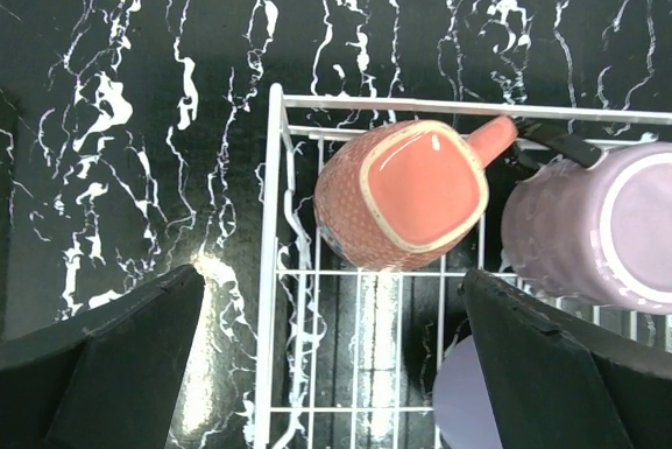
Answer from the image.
<question>If the mauve cup at pixel column 614, row 231 tows the terracotta cup at pixel column 402, row 193 behind it, which way is the pair heading in the image, right or left?</question>
<answer>right</answer>
<question>Starting your eye at the terracotta cup at pixel column 402, row 193 in the image and moving it to the mauve cup at pixel column 614, row 231, does your gaze move right or left?</question>
<answer>right</answer>
